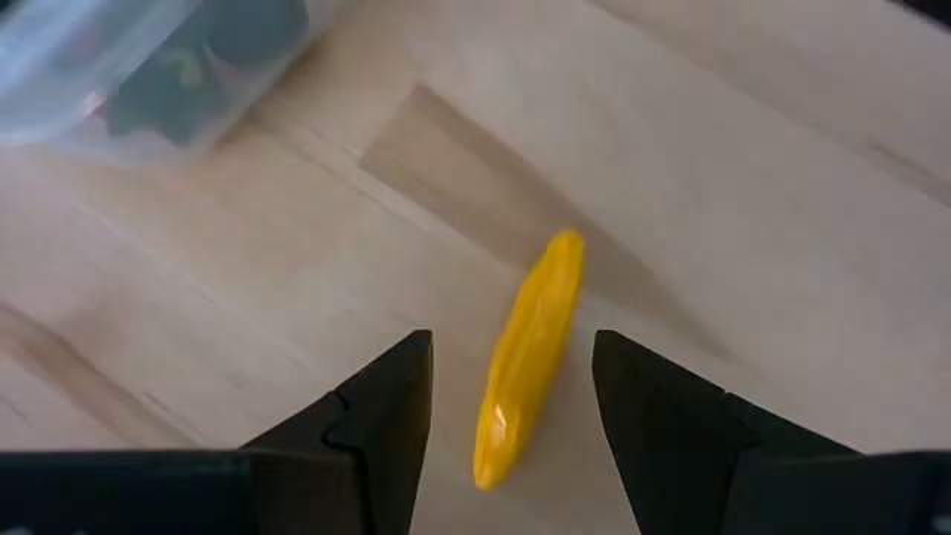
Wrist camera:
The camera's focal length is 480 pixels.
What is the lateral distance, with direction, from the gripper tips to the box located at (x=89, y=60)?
left: 0.073 m
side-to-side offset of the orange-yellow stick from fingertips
right: 0.002 m
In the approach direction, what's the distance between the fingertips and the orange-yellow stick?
0.006 m
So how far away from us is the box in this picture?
0.077 m
